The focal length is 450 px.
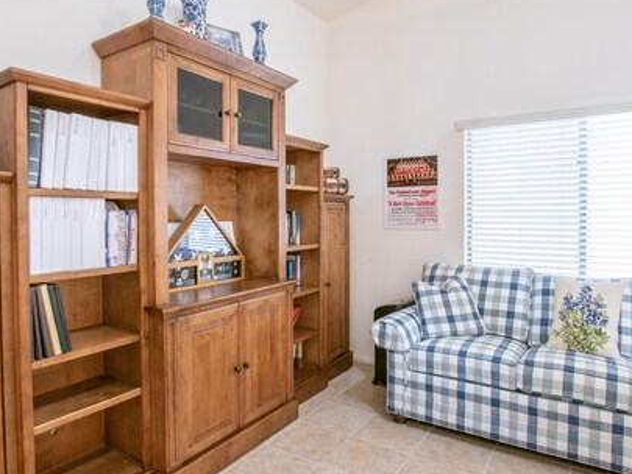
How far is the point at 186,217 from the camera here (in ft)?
8.20

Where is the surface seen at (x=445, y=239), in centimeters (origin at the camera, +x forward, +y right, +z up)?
(380, 103, -1)

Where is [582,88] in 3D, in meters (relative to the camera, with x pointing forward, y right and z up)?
(3.32, 1.84, 1.04)

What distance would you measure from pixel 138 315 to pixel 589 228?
3045 millimetres

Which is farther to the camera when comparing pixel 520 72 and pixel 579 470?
pixel 520 72

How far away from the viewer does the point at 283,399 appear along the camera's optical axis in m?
2.85

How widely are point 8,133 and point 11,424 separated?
3.52 ft

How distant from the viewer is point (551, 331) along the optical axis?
2967 mm

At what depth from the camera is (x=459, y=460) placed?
8.52 ft

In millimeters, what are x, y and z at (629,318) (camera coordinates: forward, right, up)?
(2896, 1841, -481)

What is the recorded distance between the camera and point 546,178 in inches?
136

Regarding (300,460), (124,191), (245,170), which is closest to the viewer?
(124,191)

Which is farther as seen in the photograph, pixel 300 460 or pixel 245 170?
pixel 245 170

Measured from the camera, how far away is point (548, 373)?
2.60m

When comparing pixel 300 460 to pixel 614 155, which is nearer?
pixel 300 460

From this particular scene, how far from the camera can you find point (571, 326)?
9.46 ft

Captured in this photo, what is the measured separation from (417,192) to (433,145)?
40cm

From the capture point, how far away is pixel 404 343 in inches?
114

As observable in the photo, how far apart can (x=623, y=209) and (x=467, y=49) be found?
5.30 feet

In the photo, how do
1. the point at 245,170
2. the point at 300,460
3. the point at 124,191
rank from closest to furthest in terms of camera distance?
the point at 124,191 < the point at 300,460 < the point at 245,170

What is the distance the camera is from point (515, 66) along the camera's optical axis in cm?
351

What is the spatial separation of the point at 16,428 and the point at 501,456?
2.45 m

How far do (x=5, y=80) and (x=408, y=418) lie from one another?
113 inches
